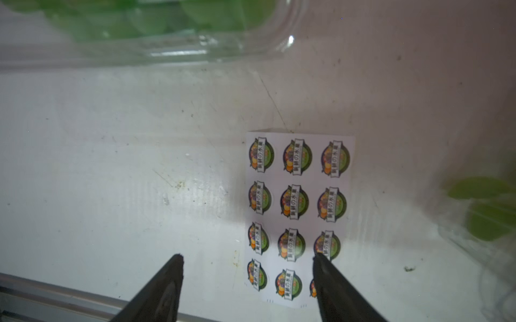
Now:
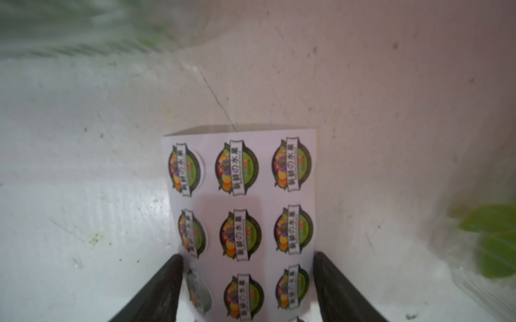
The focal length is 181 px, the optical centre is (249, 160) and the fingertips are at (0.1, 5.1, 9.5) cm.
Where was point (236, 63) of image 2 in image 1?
[283, 70]
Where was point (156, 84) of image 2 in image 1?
[230, 83]
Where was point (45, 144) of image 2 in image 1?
[157, 119]
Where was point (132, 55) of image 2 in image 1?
[216, 64]
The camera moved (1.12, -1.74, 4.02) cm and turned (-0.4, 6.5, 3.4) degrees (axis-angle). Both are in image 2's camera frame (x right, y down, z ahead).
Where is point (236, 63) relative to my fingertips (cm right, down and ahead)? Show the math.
Same point in image 1: (283, 70)
Lens distortion: small
With the camera's turn undone = (283, 70) rotated by (0.4, -6.5, -3.4) degrees = (257, 68)
Disparity in x = 257 − 236 = 21 px
Pixels from centre = 257 − 249 = 8 px
Depth = (focal length × move right − pixels from centre × move ahead) ÷ disparity = (181 × 1.12 − 8 × 4.02) ÷ 21 = (202.72 − 32.16) ÷ 21 = 170.56 ÷ 21 = 8.1 cm
Right of the camera ≈ -0.6 cm
Down from the camera ≈ -4.1 cm
Offset = (right, down, depth) − fingertips = (-0.6, -4.1, 8.1) − (0.1, 5.1, 9.5) = (-0.7, -9.2, -1.4) cm
Would closing now pinch that exact spot? no
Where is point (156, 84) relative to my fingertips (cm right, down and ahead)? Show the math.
Same point in image 1: (230, 83)
Lens distortion: small
With the camera's turn undone = (230, 83) rotated by (0.4, -6.5, -3.4) degrees = (204, 82)
Disparity in x = 204 − 156 = 48 px
Pixels from centre = 204 − 249 = -45 px
Depth = (focal length × move right − pixels from centre × move ahead) ÷ disparity = (181 × 1.12 − (-45) × 4.02) ÷ 48 = (202.72 − (-180.9)) ÷ 48 = 383.62 ÷ 48 = 8.0 cm
Right of the camera ≈ -4.1 cm
Down from the camera ≈ -3.1 cm
Offset = (right, down, depth) − fingertips = (-4.1, -3.1, 8.0) − (0.1, 5.1, 9.5) = (-4.2, -8.2, -1.5) cm
Would closing now pinch that exact spot? no
